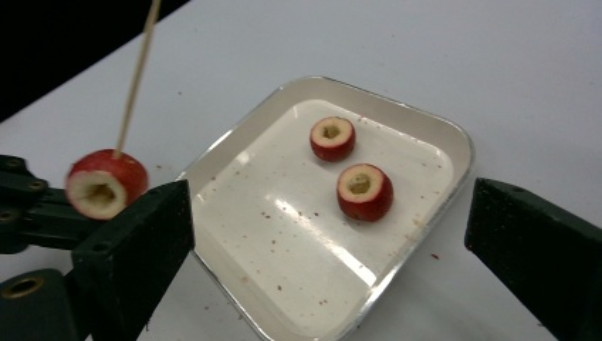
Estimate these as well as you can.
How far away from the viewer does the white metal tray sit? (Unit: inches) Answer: 7.3 inches
